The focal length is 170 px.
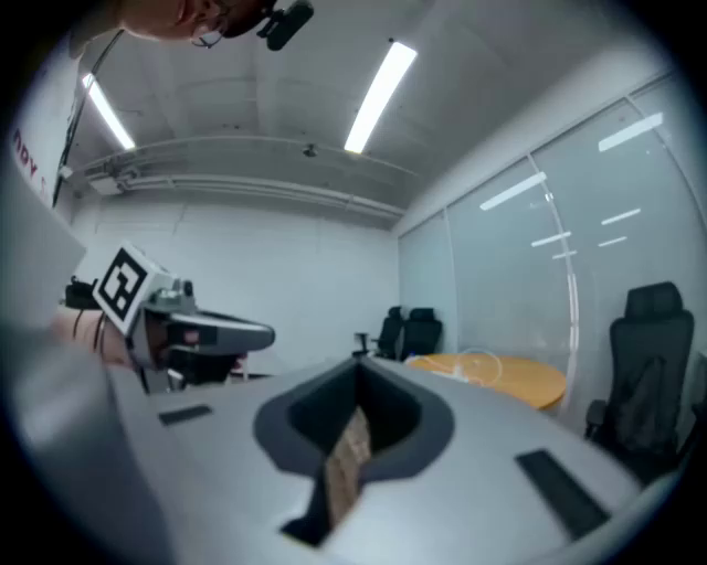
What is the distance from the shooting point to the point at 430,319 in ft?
6.053

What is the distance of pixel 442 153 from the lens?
175.7cm

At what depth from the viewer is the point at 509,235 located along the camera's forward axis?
1.078 m

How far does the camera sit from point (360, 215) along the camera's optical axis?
2917 millimetres

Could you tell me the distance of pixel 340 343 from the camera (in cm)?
247.0

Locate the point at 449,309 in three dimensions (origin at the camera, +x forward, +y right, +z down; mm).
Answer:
(1697, 1017, 343)

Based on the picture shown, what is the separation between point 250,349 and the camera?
14.3 cm

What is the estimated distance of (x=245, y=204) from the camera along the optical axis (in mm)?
2330

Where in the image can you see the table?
(510,375)

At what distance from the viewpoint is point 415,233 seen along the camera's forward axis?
7.679 feet

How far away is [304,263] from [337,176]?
1649 mm

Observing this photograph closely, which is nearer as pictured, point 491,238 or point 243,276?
point 491,238

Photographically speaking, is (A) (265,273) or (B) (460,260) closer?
(B) (460,260)

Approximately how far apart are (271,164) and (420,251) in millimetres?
2805

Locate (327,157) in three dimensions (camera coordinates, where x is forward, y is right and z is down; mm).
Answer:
(2198, -463, -1874)

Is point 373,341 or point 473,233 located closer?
point 473,233

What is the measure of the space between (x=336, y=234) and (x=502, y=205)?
2.287m

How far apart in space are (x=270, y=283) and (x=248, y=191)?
140.8 cm
